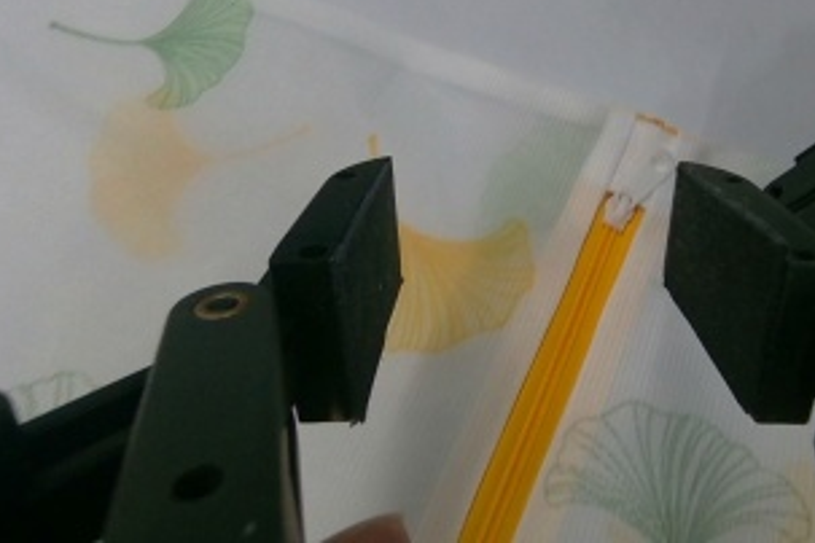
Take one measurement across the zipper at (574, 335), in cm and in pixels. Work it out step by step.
True span ~ 1.1 cm
Edges: (549, 325), (591, 343)
Apparent span = sqrt((591 - 549)**2 + (343 - 325)**2) = 46 px
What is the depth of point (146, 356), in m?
0.139
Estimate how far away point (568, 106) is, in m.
0.178
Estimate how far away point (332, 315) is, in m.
0.076
